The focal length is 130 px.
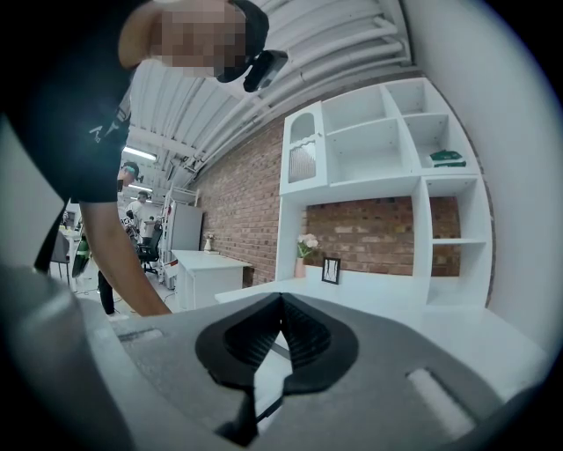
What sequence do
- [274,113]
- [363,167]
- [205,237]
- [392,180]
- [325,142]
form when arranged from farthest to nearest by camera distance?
1. [205,237]
2. [274,113]
3. [363,167]
4. [325,142]
5. [392,180]

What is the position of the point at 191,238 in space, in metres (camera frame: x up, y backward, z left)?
(-0.297, -2.226, 1.715)

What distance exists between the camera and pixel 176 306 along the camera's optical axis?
1.479 metres

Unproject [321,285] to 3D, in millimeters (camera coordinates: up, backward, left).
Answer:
(-360, -698, -226)

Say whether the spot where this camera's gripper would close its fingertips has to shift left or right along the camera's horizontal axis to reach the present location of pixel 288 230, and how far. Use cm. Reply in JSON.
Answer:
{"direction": "right", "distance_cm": 4.8}

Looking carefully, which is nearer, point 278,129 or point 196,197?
point 278,129

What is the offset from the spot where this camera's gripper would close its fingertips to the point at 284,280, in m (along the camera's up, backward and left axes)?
(-0.317, -0.701, -0.024)

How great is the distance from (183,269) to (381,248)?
1.955 meters

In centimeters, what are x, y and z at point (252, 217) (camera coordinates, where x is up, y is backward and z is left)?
(6.4, -151.5, 33.5)

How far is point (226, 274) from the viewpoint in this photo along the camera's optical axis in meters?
1.175

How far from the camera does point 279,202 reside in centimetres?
128.5

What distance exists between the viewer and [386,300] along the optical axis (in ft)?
1.335

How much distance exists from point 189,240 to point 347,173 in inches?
104.74

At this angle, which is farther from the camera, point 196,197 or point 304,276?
point 196,197

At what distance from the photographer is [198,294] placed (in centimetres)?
92.6

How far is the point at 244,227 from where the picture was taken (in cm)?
157.8

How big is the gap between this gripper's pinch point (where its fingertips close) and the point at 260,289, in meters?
0.602

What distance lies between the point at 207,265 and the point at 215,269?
3.88 inches

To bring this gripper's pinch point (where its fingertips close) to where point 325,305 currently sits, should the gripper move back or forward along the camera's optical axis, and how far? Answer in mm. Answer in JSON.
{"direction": "back", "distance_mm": 21}

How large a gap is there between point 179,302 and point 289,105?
112.14 inches

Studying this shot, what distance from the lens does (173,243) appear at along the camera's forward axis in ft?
6.402

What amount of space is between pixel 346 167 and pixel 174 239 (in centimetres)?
269.1

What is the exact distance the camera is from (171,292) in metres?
1.847

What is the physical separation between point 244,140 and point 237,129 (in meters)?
0.238

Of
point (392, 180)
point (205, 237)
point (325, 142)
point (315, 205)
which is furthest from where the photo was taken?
point (205, 237)

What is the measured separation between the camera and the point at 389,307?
0.344 metres
